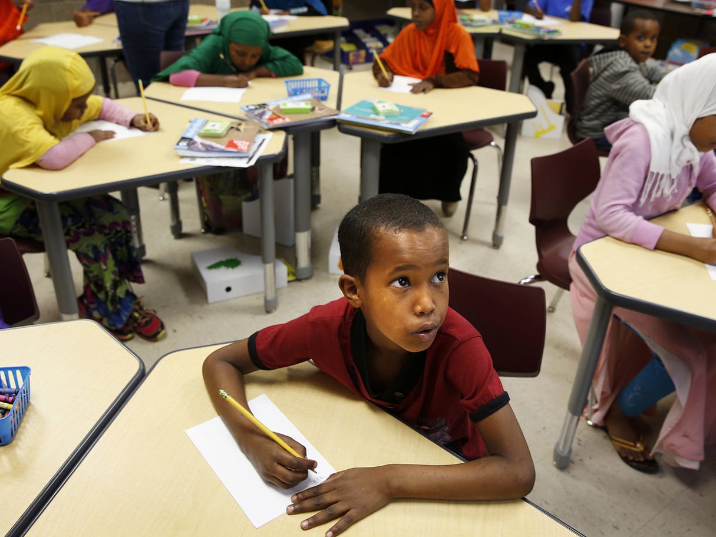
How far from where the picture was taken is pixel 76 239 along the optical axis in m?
2.39

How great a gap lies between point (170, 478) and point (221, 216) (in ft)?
7.98

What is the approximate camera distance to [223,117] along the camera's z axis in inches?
107

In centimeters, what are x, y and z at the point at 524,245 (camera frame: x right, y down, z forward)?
(91, -13, 346)

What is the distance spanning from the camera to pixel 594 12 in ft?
17.3

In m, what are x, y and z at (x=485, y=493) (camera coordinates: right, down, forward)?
(0.21, 0.38, 1.07)

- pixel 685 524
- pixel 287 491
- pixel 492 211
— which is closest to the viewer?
pixel 287 491

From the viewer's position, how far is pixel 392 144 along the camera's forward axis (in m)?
3.29

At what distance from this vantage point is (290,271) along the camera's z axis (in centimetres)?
307

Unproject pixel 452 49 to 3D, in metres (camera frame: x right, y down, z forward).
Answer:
(0.50, -1.15, 3.35)

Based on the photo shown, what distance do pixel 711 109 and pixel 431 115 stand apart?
121 cm

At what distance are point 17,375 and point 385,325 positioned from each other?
75 cm

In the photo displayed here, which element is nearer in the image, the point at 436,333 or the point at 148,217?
the point at 436,333

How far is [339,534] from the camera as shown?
1000mm

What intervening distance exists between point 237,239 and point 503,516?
2.55m

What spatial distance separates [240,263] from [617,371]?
67.2 inches

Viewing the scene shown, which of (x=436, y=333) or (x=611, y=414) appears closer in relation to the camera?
(x=436, y=333)

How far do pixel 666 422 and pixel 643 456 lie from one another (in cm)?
19

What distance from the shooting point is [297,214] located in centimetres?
292

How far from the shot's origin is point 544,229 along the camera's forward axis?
8.26 feet

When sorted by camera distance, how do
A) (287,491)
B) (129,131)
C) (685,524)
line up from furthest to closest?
(129,131) > (685,524) > (287,491)

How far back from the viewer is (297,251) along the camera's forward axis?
3.02 m

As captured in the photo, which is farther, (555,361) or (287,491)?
(555,361)
